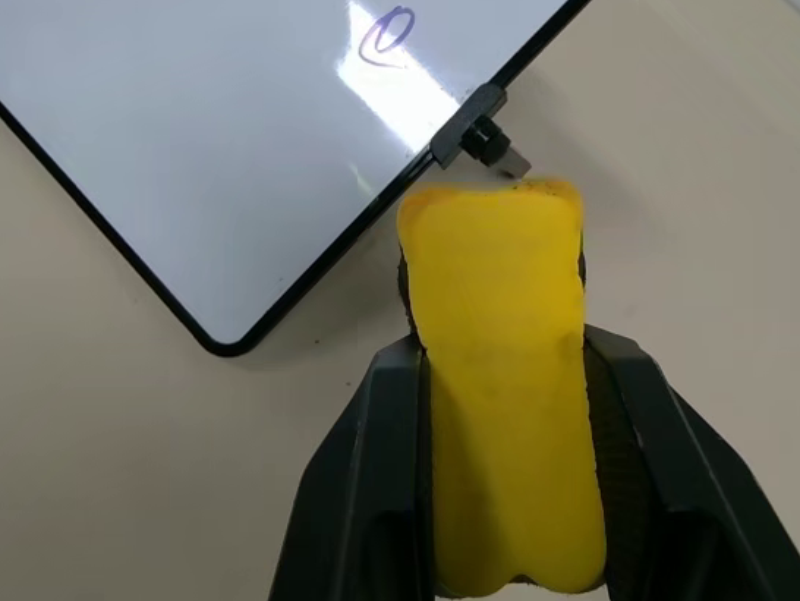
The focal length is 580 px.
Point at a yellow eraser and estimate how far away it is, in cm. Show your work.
Position in the image: (503, 314)
Edges: (487, 189), (516, 579)
Size in the image = √((516 - 487)² + (579 - 189)²) = 391 px
Actual size ≈ 5.8 cm
Depth = focal length × actual size / size in the image = 580 × 5.8 / 391 = 8.6 cm
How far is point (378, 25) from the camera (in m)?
0.20
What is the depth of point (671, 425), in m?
0.07
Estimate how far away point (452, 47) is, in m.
0.20
